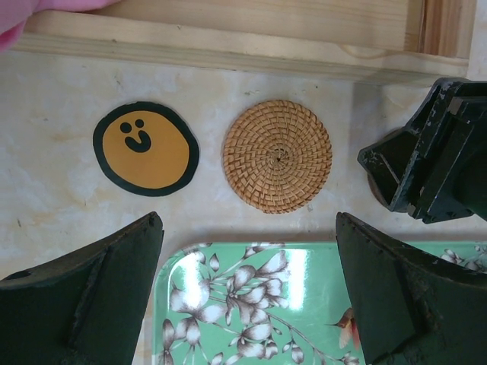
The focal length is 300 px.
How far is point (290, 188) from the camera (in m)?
0.290
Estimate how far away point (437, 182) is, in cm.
19.2
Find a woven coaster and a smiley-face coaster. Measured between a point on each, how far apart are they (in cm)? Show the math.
Woven coaster: at (278, 146), depth ≈ 28.3 cm
Smiley-face coaster: at (146, 147), depth ≈ 26.3 cm
Gap across the image ≈ 11.9 cm
Depth gap = 28.3 − 26.3 = 2.0 cm
Straight-line distance = √(gap across the image² + depth gap²) = √(11.9² + 2.0²) = 12.1 cm
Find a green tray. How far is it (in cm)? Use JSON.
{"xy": [237, 303], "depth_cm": 29.5}
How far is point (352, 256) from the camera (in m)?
0.124
